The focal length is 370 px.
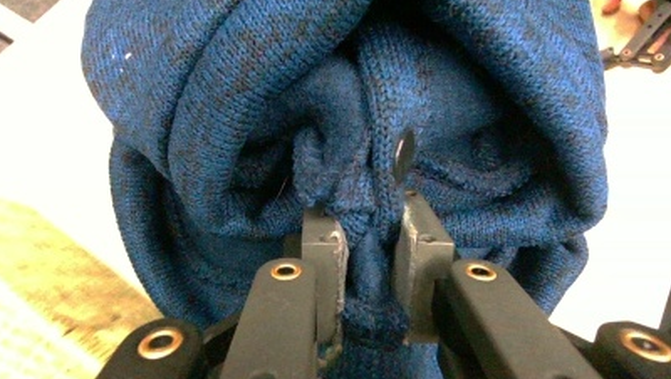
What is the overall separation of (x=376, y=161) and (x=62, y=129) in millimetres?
331

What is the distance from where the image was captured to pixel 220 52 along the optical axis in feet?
0.23

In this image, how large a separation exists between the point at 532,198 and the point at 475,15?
0.171 ft

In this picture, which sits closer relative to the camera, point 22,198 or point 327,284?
point 327,284

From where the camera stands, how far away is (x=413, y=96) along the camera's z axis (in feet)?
0.27

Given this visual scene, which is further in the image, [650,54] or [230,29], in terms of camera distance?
[650,54]

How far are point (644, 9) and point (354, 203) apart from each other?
0.37 metres

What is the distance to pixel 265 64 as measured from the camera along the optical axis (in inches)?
2.78

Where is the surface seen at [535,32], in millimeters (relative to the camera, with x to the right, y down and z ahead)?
(41, -32, 75)

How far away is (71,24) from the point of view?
0.34m

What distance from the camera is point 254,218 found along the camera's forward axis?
0.316 feet

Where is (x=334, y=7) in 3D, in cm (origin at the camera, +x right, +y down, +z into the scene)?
(0.0, -3.4, 6.9)

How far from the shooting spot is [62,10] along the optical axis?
13.34 inches

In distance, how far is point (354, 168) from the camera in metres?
0.09

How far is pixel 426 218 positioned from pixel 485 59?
0.04 metres

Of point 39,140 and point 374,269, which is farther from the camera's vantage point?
point 39,140

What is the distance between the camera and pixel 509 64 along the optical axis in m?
0.07
